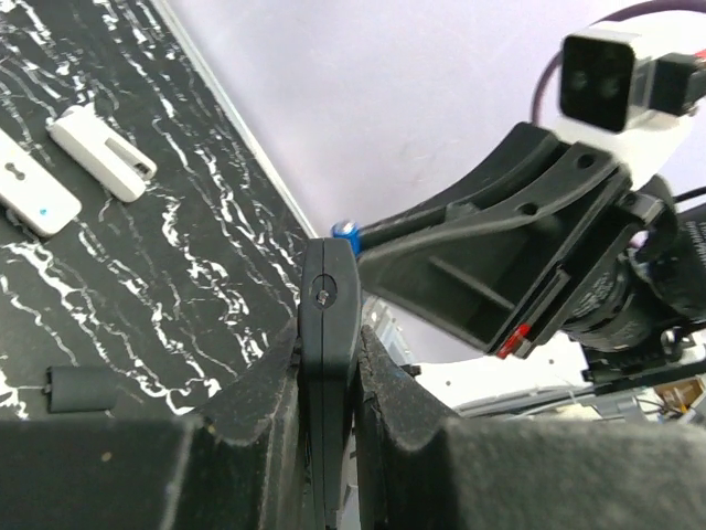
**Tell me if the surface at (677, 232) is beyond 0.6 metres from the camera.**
No

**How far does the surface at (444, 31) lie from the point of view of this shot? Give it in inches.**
Looks like 25.6 inches.

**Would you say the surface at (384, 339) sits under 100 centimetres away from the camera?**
Yes

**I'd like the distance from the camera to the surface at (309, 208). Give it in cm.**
It's roughly 85.1 centimetres from the lens.

